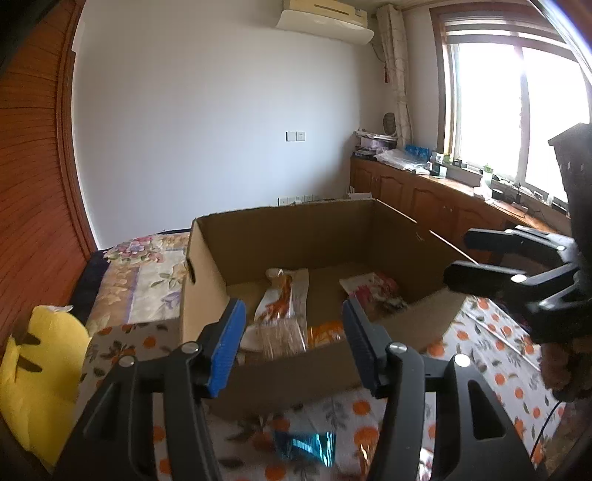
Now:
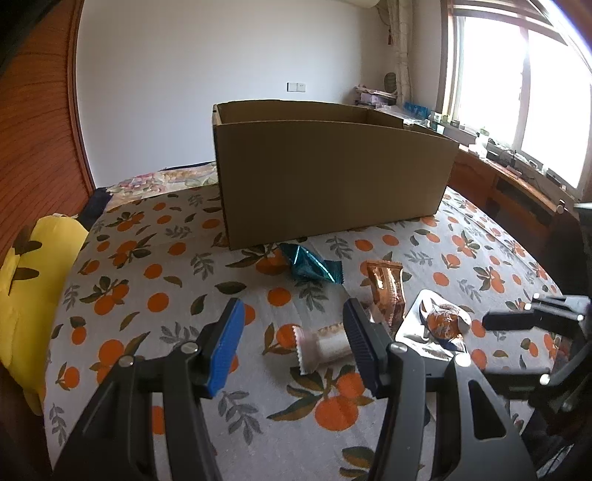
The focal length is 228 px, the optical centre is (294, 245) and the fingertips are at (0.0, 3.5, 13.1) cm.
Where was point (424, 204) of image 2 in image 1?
[431, 335]
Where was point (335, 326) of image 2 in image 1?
out of view
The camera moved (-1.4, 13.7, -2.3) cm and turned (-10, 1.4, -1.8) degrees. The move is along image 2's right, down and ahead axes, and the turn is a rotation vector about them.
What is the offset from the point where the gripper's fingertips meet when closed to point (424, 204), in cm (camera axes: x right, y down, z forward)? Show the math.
Match in image 1: (431, 335)
Lens distortion: too large to triangulate
Depth by eye ≈ 27.4 cm
Right of the camera ≈ 17.9 cm
Down from the camera ≈ -5.7 cm
Offset = (right, down, depth) - fingertips = (17.9, -5.7, 27.4) - (0.0, 3.5, 13.1) = (17.9, -9.2, 14.3) cm
Is that point where the fingertips would close? no
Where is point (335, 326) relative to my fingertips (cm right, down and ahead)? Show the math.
Match in image 1: out of view, so can't triangulate
Depth by eye ≈ 14.7 cm
Right of the camera ≈ 2.8 cm
Down from the camera ≈ 5.5 cm
Offset = (right, down, depth) - fingertips = (2.8, 5.5, 14.7) - (0.0, 3.5, 13.1) = (2.8, 2.0, 1.6) cm
Is that point where the fingertips would close? no
